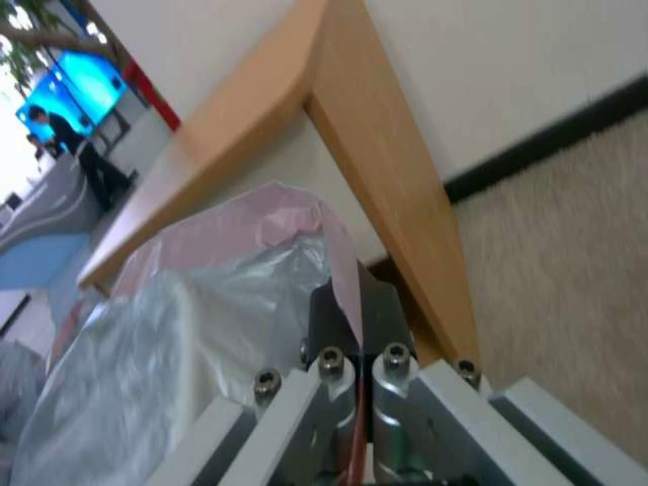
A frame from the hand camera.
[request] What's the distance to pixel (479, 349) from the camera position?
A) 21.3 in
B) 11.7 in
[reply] A
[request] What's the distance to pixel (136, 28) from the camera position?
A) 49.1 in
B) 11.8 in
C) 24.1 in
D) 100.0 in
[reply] C
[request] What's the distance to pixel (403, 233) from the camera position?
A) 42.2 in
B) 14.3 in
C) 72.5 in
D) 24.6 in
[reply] B
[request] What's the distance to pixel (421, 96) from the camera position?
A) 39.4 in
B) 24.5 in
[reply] B
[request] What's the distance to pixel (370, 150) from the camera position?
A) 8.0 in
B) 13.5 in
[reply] B
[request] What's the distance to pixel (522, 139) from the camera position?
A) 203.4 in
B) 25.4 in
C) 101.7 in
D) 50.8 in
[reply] B
